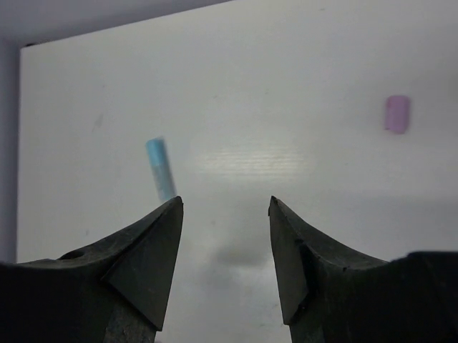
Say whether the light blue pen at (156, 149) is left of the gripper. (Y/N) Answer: Y
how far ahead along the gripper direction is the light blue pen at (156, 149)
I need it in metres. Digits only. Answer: 0.237
